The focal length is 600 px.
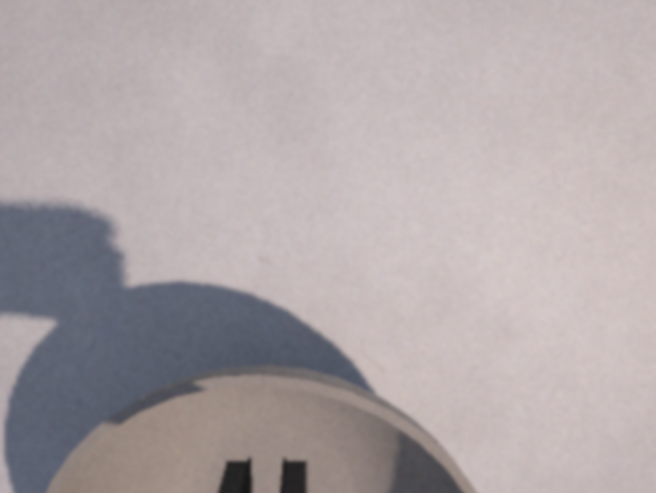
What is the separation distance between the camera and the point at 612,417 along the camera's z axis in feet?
0.674

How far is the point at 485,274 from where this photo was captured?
195 mm

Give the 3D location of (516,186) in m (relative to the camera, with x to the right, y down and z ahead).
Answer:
(0.058, -0.018, 0.189)

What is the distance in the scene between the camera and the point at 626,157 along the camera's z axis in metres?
0.187

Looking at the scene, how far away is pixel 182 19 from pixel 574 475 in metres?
0.198

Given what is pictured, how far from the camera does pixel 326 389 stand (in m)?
0.152

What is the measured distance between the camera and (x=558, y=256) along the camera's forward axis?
19.4cm

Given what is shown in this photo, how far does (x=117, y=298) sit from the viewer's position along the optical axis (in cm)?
20.0

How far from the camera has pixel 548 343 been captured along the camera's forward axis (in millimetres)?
200

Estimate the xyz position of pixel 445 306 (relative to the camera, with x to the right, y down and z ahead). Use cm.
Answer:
(3.8, 2.0, 19.8)

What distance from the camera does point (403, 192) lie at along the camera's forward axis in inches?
7.49

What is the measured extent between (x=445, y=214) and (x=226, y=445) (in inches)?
4.26

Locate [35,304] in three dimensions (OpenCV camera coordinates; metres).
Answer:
(-0.099, 0.020, 0.201)

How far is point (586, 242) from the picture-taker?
0.632ft
